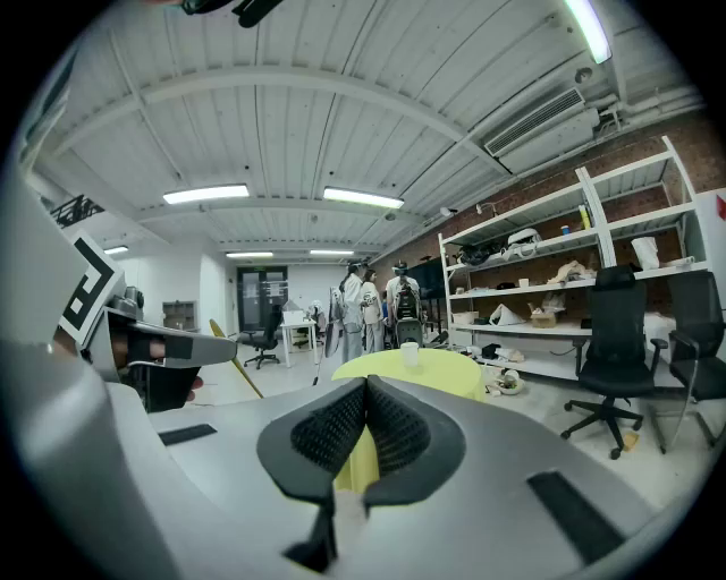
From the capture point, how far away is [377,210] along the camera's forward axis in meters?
3.632

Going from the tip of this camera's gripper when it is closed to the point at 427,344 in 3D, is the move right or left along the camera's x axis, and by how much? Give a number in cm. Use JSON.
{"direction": "right", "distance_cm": 95.8}

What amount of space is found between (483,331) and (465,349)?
0.745 metres

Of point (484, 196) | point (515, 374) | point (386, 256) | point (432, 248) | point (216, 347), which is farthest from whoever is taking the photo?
point (386, 256)

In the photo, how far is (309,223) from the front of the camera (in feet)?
13.591

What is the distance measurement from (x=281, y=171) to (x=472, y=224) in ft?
11.453

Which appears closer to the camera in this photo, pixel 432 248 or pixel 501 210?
pixel 501 210

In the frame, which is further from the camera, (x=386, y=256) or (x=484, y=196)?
(x=386, y=256)

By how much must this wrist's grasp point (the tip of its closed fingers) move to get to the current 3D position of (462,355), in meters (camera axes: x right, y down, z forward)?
(0.524, 0.290, 0.716)

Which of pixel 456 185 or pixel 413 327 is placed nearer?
pixel 413 327

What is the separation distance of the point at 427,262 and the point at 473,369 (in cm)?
313.4

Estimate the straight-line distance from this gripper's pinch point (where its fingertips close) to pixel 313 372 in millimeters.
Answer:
3265

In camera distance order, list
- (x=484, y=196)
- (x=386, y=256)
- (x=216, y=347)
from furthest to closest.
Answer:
(x=386, y=256), (x=484, y=196), (x=216, y=347)

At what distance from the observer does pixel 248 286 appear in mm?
5581

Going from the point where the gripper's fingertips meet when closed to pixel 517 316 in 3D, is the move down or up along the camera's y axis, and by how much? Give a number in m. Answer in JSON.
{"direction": "down", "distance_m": 0.275}

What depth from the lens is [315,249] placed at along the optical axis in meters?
5.260

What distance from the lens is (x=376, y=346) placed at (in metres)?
3.325

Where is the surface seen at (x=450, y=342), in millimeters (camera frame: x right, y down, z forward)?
(1347, 816, 2508)

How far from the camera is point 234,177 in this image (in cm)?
205.3

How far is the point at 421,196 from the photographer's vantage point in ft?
10.756

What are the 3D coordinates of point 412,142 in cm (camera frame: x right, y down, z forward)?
(64.0, -206.0, 189.0)

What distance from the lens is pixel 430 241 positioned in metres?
4.036

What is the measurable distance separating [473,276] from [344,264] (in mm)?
4833

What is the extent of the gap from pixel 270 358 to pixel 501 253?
179.35 inches

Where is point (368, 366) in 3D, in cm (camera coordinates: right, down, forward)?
(1.1, 37.4, 81.4)

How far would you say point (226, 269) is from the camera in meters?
4.951

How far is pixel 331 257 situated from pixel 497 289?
18.021 feet
